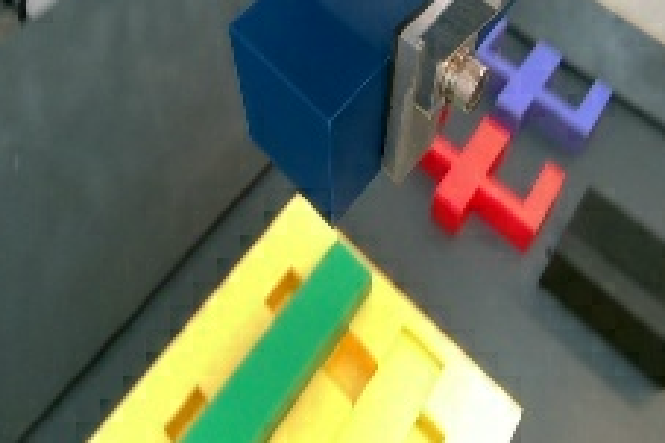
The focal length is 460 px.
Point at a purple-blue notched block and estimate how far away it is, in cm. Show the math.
Pixel: (525, 95)
Opposite edges: (512, 129), (556, 52)
Apparent size = √((556 - 512)² + (129 - 52)²) = 89 px
True size ≈ 10.2 cm
Depth = focal length × true size / apparent size = 460 × 10.2 / 89 = 52.7 cm
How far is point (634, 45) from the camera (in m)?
0.534
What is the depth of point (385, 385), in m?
0.355
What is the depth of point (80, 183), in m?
0.401
